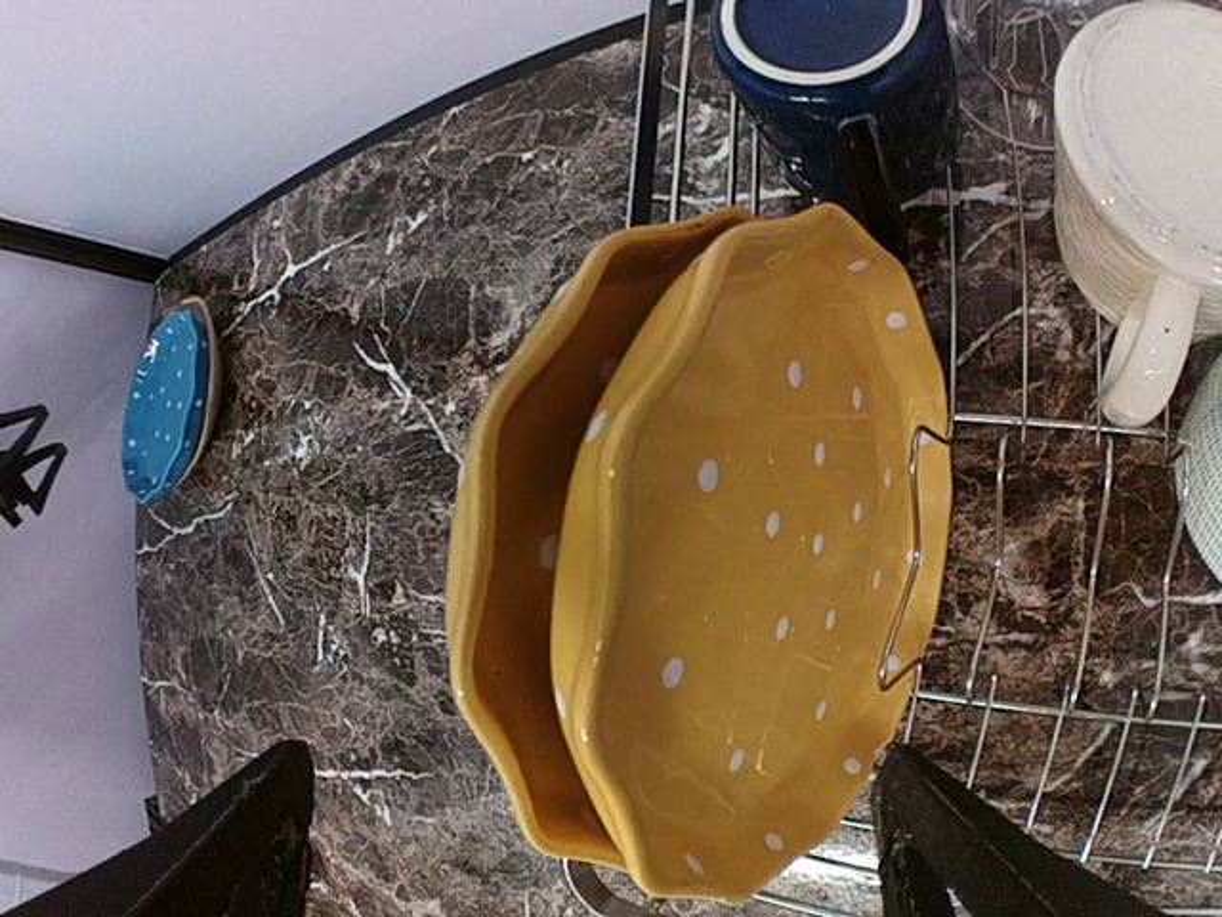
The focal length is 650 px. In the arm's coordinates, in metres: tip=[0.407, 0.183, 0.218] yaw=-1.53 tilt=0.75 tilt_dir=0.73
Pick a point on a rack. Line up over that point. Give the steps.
Rack: pixel (1093, 688)
Spot straight below the gripper: (751, 684)
Offset right in the image ≈ 0.119 m
Offset up in the image ≈ -0.032 m
Image right, in the arm's axes = (cos(yaw), sin(yaw)) = (cos(-1.53), sin(-1.53)) = (0.041, -0.999)
Image up, in the arm's axes = (-sin(yaw), cos(yaw)) = (0.999, 0.041)
Move = offset right · image right + offset up · image up = 0.119 · (0.041, -0.999) + (-0.032) · (0.999, 0.041) = (-0.027, -0.120) m
New position = tip + move = (0.407, 0.183) + (-0.027, -0.120) = (0.380, 0.063) m
Distance to move = √((-0.027)² + (-0.120)²) = 0.123 m
Lined up to begin with (within 0.02 m)? 0.123 ≥ 0.02, so no
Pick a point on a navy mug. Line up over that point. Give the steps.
Navy mug: pixel (842, 85)
Spot straight below the gripper: (751, 684)
Offset right in the image ≈ 0.037 m
Offset up in the image ≈ 0.175 m
Image right, in the arm's axes = (cos(yaw), sin(yaw)) = (cos(-1.53), sin(-1.53)) = (0.041, -0.999)
Image up, in the arm's axes = (-sin(yaw), cos(yaw)) = (0.999, 0.041)
Move = offset right · image right + offset up · image up = 0.037 · (0.041, -0.999) + 0.175 · (0.999, 0.041) = (0.176, -0.030) m
New position = tip + move = (0.407, 0.183) + (0.176, -0.030) = (0.583, 0.153) m
Distance to move = √(0.176² + (-0.030)²) = 0.179 m
Lined up to begin with (within 0.02 m)? 0.179 ≥ 0.02, so no
